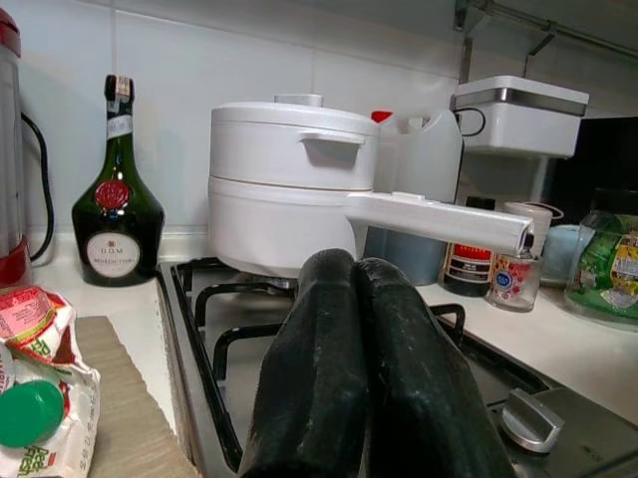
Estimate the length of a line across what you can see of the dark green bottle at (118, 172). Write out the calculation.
Real size ≈ 23.1 cm
Opposite edges: (118, 75), (118, 286)
Apparent size = 286 - 75 = 211 px
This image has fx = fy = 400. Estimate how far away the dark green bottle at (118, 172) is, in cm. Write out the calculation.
Distance = focal length * real size / apparent size = 400 * 23.1 / 211 = 43.8 cm
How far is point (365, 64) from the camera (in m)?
0.659
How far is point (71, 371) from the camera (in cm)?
18.4
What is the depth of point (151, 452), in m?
0.207
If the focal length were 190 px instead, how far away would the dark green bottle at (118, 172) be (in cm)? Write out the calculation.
Distance = focal length * real size / apparent size = 190 * 23.1 / 211 = 20.8 cm
